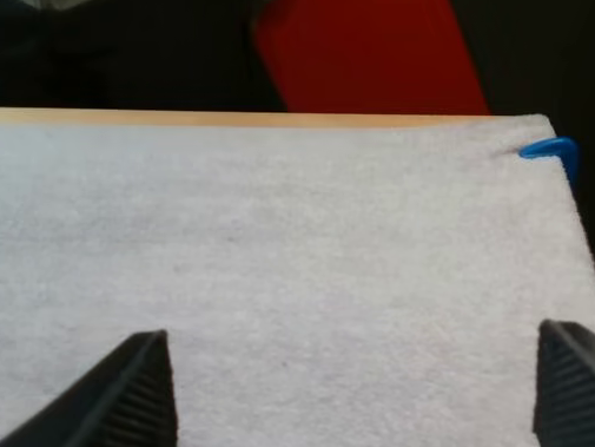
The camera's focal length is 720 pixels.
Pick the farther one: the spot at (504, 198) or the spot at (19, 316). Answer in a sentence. That would be the spot at (504, 198).
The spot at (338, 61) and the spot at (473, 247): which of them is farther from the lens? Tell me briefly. The spot at (338, 61), I'd say.
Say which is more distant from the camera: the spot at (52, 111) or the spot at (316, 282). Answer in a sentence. The spot at (52, 111) sits farther back.
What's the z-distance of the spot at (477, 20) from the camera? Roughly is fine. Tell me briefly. Estimated at 973 mm.
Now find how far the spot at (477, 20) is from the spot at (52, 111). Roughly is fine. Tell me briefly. roughly 563 mm
